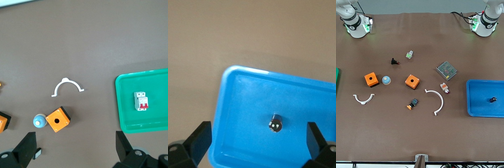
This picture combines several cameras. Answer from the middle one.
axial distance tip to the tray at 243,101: 257 mm
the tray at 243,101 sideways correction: Left: 58 mm
